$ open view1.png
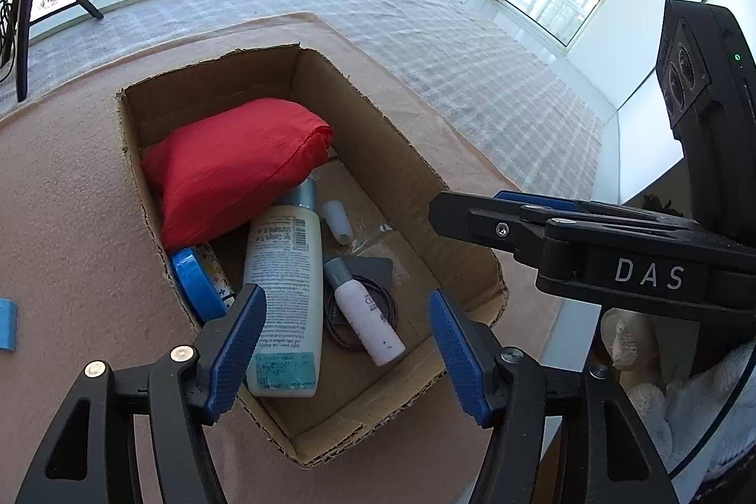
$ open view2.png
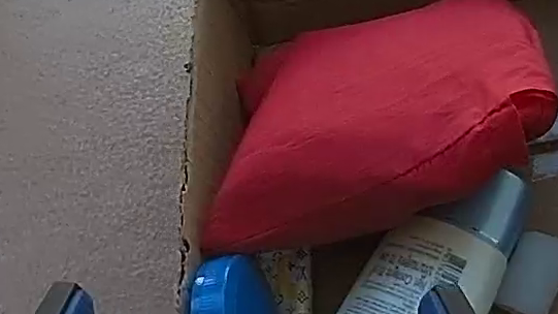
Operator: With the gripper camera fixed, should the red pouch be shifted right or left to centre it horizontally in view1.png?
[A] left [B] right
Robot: [B]
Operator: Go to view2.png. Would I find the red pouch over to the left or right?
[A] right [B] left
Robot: [A]
